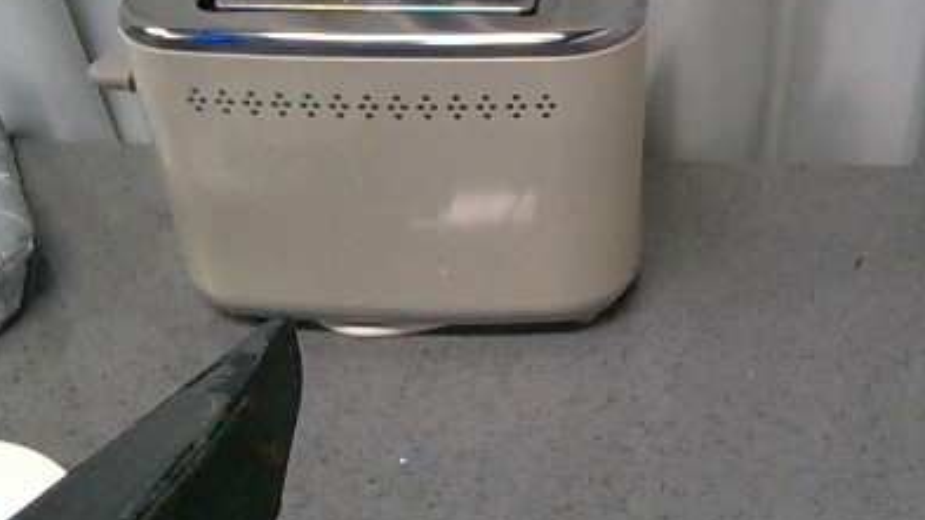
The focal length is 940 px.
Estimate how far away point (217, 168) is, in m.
0.450
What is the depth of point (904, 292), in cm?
54.0
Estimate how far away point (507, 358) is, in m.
0.494
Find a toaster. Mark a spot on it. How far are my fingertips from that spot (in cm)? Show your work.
Where the fingertips would meet: pixel (662, 341), depth ≈ 10.0 cm
Toaster: pixel (396, 107), depth ≈ 42.6 cm
Ahead = object depth − fingertip depth = 42.6 − 10.0 = 32.6 cm
Right of the fingertips ≈ -9.5 cm
Down from the fingertips ≈ -3.4 cm
Distance = √(ahead² + right² + down²) = √(32.6² + (-9.5)² + (-3.4)²) = 34.1 cm
